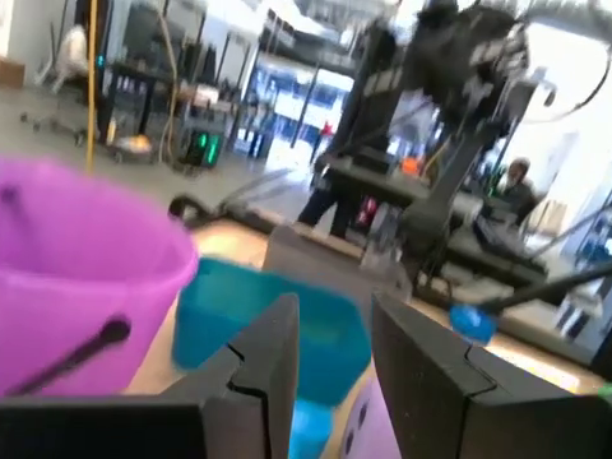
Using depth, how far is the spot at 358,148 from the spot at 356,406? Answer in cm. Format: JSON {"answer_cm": 93.4}
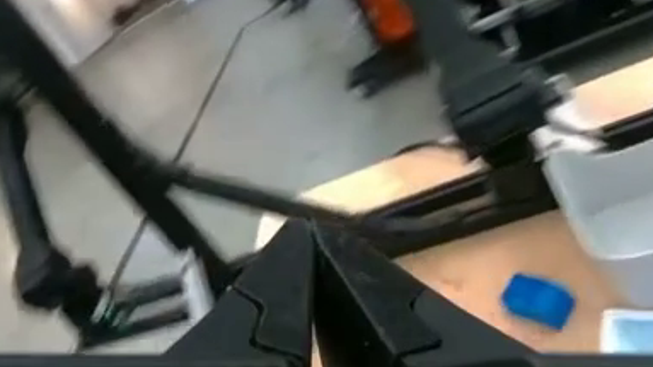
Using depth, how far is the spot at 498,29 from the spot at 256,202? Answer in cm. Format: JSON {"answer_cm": 175.9}
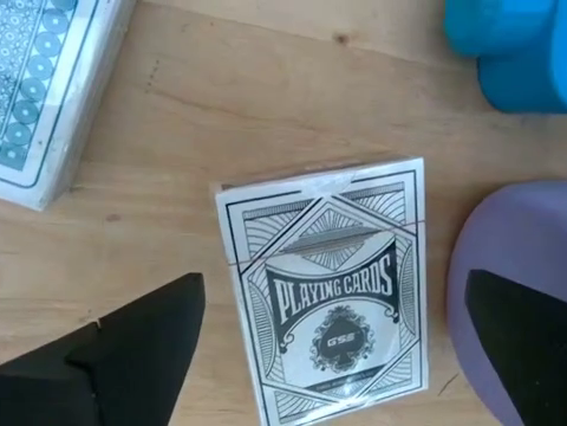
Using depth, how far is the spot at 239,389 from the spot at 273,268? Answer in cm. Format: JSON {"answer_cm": 6.1}
